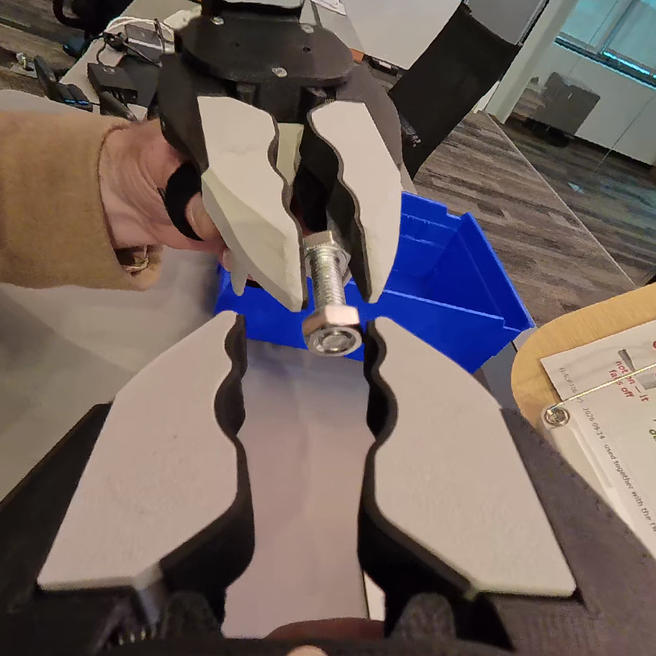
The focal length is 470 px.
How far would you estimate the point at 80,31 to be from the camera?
2.859 m

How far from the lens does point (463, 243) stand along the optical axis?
599 millimetres

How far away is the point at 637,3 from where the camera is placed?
4752 millimetres

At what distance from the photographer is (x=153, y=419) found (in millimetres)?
87

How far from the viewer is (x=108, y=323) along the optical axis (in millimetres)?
404

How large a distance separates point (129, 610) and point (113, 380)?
1.110ft

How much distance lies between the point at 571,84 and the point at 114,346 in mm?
5810

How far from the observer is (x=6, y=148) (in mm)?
264

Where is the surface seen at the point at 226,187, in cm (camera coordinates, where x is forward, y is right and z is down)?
(15.3, -3.3, -4.5)

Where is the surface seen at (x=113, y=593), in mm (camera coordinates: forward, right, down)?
(59, -29, 35)

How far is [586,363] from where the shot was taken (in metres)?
0.272

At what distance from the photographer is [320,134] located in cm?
17.9

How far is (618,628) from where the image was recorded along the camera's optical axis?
0.059 m

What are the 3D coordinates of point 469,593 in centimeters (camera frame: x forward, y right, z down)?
(6.3, 1.9, 3.6)
